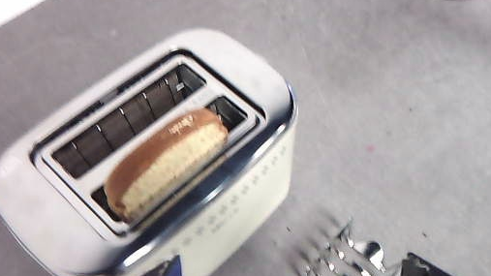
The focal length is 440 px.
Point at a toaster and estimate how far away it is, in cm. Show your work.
Location: (47, 179)
Endpoints: (40, 264), (284, 81)
Apparent size = sqrt((284 - 40)^2 + (264 - 81)^2) = 305 px
Physical size: about 24.7 cm
Distance = focal length * physical size / apparent size = 440 * 24.7 / 305 = 35.6 cm
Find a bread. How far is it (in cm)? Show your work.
Location: (181, 148)
Endpoints: (108, 203), (220, 120)
Apparent size = sqrt((220 - 108)^2 + (203 - 120)^2) = 139 px
Physical size: about 10.2 cm
Distance = focal length * physical size / apparent size = 440 * 10.2 / 139 = 32.3 cm
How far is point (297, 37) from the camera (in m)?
0.662
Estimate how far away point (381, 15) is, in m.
0.691
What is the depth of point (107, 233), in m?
0.330
